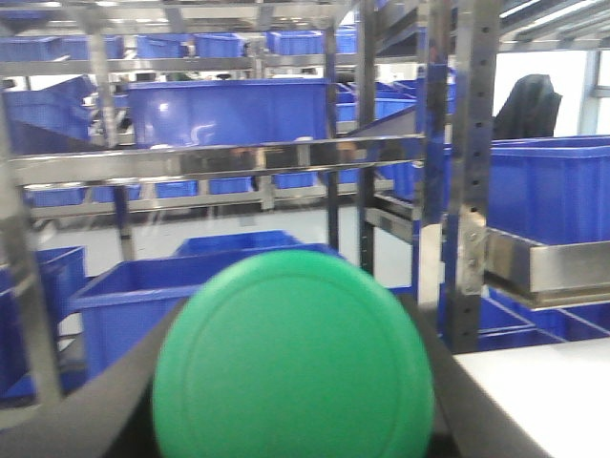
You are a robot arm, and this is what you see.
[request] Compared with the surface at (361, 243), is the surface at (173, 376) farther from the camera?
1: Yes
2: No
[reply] 2
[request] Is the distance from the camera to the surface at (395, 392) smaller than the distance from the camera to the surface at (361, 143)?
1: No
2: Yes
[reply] 2
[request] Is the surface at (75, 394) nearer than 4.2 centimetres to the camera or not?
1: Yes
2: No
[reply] 2
